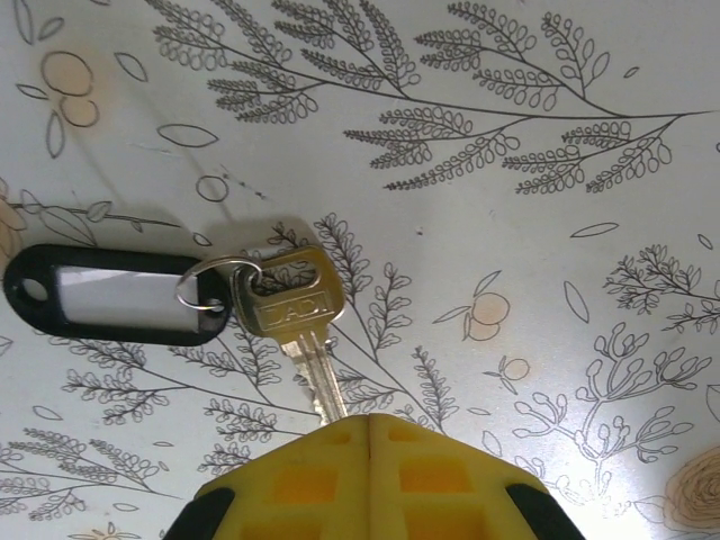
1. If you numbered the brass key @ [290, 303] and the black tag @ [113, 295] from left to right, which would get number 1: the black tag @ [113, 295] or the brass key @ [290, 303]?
the black tag
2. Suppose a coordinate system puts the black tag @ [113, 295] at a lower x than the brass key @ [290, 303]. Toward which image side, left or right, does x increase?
right
